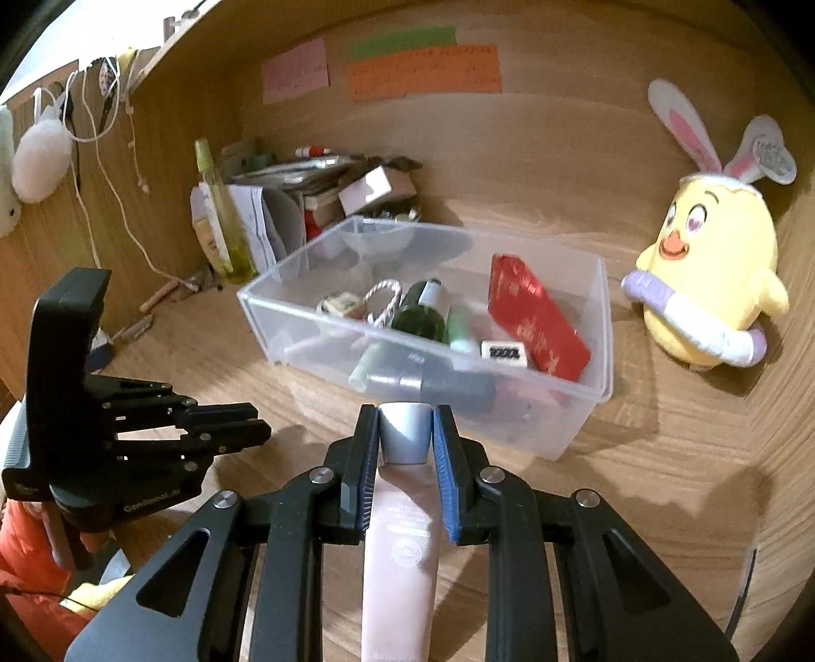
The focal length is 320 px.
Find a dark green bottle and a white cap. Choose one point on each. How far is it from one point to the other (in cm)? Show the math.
Dark green bottle: at (423, 311), depth ≈ 23.6 cm
White cap: at (406, 423), depth ≈ 10.9 cm
Offset in the image plane ≈ 5.2 cm
Depth offset = 23.6 - 10.9 = 12.7 cm
Total distance = √(offset in the image plane² + depth offset²) = √(5.2² + 12.7²) = 13.7 cm
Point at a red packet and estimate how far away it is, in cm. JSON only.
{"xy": [522, 306], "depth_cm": 23.6}
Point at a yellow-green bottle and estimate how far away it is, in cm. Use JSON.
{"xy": [233, 249], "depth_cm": 38.6}
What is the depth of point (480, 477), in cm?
7.4
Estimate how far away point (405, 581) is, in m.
0.083
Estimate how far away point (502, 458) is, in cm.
18.5
